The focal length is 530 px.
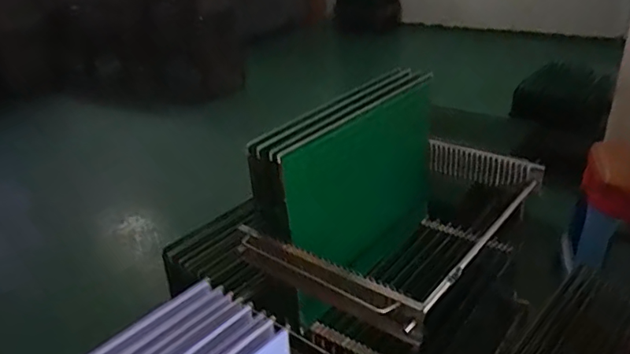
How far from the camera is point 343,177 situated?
1158 millimetres

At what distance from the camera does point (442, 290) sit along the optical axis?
91.8cm

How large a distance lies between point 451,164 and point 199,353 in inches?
32.73

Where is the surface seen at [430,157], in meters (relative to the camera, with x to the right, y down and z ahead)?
(0.300, -0.050, 1.375)

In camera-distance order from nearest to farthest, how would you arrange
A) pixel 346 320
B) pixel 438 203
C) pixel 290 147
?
pixel 290 147 → pixel 346 320 → pixel 438 203

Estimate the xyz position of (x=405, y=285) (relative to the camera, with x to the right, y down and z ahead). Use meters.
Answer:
(0.206, 0.249, 1.208)

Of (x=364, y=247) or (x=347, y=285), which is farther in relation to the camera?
(x=364, y=247)

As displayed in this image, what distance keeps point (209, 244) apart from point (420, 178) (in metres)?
0.56

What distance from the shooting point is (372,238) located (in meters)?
1.25

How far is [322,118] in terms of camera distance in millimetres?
1039

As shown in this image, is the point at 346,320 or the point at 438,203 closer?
the point at 346,320

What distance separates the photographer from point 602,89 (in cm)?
229.4

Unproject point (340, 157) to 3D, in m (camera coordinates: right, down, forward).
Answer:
(0.054, -0.041, 1.114)

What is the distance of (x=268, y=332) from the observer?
861mm

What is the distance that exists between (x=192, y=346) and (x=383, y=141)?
0.67 m

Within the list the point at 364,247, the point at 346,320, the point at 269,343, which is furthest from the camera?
the point at 364,247

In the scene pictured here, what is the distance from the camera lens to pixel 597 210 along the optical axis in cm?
149.4

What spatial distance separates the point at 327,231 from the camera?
1163mm

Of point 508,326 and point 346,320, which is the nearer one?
point 346,320

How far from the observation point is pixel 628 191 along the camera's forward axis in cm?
144.4

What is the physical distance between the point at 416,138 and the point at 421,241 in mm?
264

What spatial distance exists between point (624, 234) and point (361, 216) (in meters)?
0.80

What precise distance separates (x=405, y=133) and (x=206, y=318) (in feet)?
2.26
